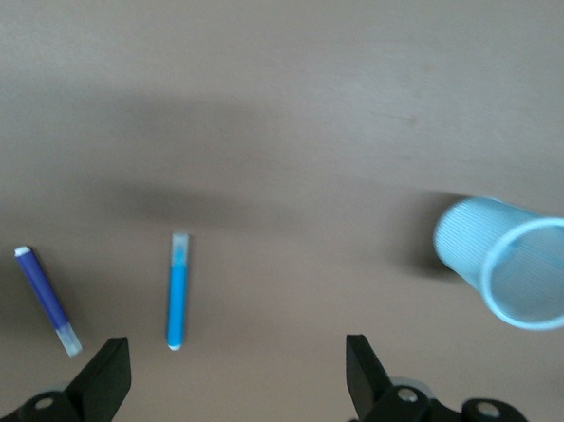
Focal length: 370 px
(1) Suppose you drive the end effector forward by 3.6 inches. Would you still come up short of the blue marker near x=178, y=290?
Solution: yes
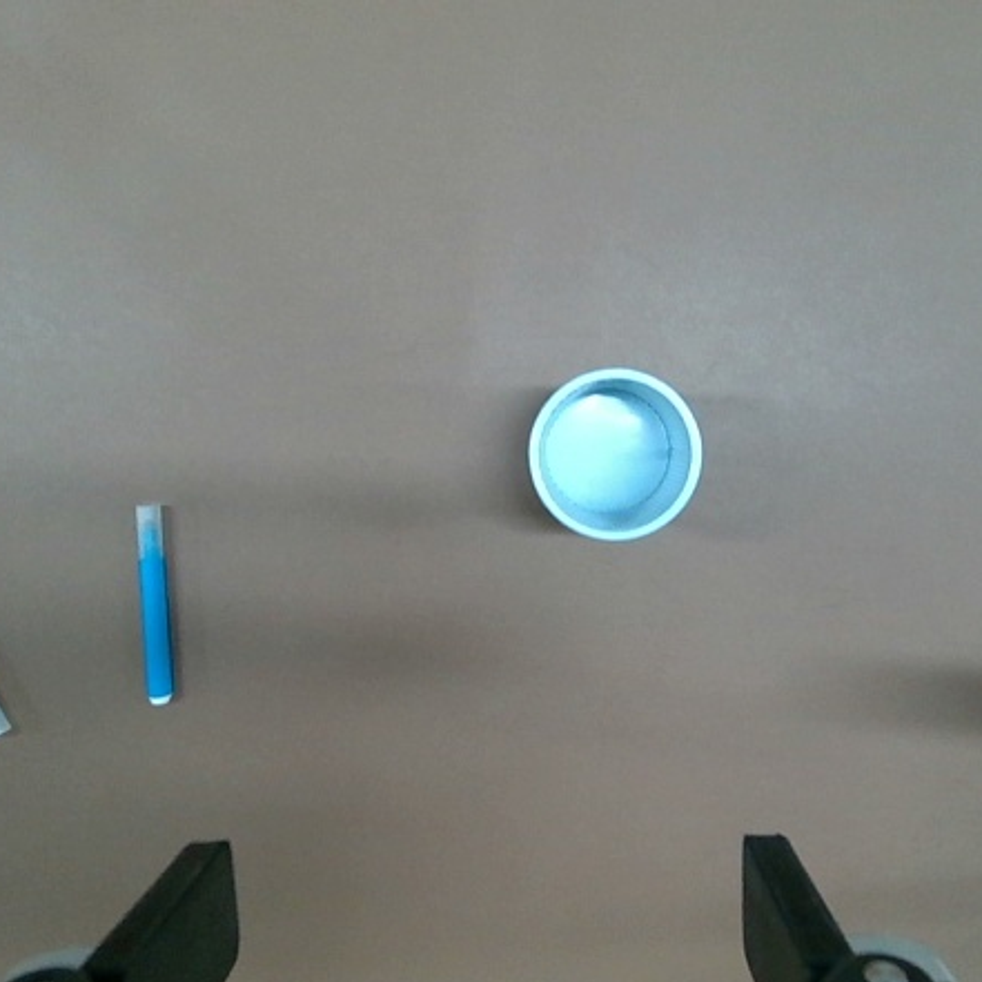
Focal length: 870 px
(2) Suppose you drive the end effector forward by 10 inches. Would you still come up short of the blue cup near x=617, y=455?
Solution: yes
